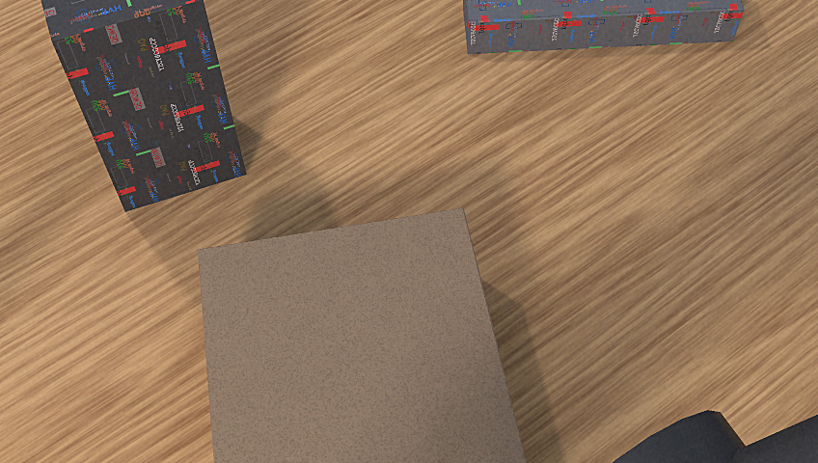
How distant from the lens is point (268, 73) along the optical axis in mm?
783

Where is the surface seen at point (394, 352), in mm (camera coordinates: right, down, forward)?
(-8, 66, 581)

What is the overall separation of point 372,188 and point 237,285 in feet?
0.495

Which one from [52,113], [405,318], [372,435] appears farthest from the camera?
[52,113]

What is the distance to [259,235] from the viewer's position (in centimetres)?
70.5

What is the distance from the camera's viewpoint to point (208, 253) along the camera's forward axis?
61.9 centimetres

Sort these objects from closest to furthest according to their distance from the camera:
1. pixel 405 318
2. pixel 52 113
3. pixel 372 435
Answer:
pixel 372 435
pixel 405 318
pixel 52 113

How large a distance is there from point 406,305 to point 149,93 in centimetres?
20.2

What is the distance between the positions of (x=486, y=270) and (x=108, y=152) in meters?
0.250

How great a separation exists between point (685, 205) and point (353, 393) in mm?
277

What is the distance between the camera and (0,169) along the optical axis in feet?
2.427

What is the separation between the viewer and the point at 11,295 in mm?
684

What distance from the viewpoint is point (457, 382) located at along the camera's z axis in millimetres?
571

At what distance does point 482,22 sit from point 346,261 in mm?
240

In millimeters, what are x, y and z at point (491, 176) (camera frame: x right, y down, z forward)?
(56, -38, 728)

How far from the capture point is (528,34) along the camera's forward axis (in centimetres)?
77.4

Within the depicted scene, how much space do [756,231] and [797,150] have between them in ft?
0.251

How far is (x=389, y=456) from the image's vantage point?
0.548 metres

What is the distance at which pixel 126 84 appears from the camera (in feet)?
2.049

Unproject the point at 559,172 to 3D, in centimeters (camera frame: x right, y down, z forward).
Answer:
(10.3, -4.1, 72.8)

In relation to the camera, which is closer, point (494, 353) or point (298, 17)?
point (494, 353)

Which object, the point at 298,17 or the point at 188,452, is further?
the point at 298,17

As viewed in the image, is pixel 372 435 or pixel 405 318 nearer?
pixel 372 435
